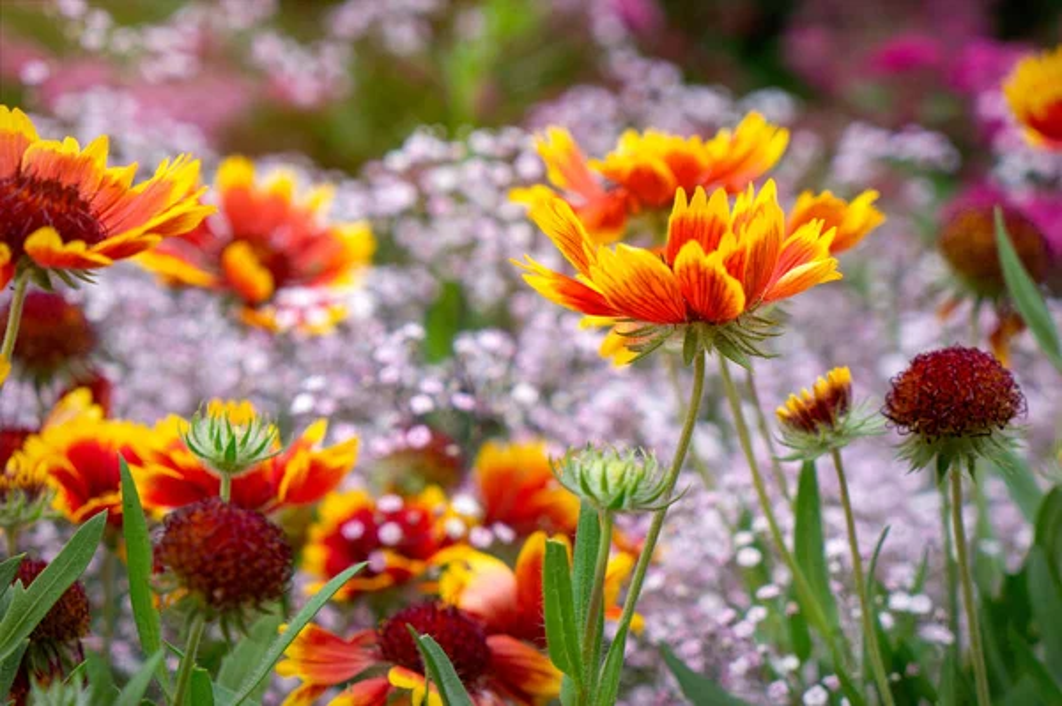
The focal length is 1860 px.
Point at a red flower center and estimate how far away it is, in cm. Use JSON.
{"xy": [441, 632], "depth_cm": 41.3}
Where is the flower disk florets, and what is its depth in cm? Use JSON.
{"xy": [953, 404], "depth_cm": 38.8}
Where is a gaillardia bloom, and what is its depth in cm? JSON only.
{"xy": [691, 269], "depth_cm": 35.4}
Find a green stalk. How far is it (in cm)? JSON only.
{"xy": [662, 510], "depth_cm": 35.1}
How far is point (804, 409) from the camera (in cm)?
40.8
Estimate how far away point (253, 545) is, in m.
0.353
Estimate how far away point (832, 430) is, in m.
0.401
